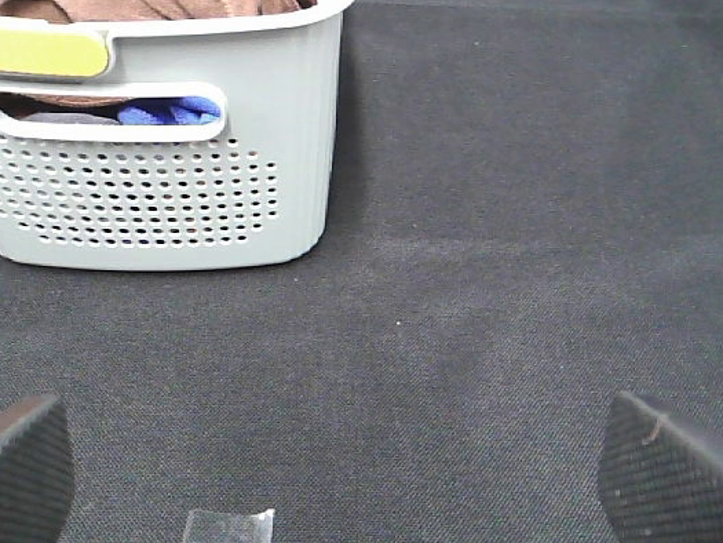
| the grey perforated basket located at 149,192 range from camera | 0.396 m |
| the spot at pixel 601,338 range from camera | 0.442 m |
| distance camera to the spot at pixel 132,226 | 0.417 m |
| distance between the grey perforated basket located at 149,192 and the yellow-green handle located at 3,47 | 0.107 m |
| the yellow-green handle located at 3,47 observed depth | 0.321 m |
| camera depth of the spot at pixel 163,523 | 0.350 m |
